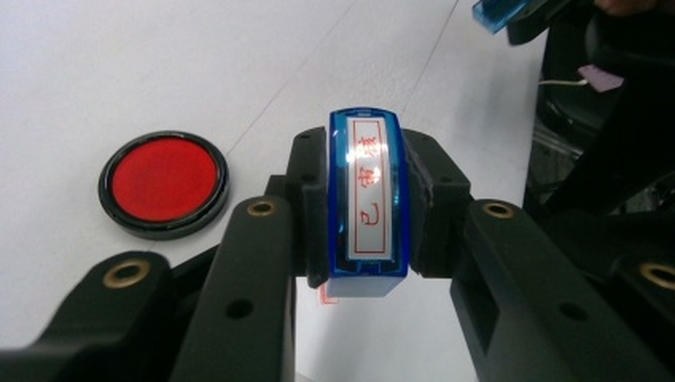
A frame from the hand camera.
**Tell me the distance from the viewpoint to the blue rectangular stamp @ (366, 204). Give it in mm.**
~84 mm

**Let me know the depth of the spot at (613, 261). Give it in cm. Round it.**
~7 cm

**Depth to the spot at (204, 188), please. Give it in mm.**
~199 mm

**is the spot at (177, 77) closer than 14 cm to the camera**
No

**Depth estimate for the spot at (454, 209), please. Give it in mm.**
~82 mm

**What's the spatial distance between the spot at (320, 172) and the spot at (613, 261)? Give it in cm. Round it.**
~6 cm

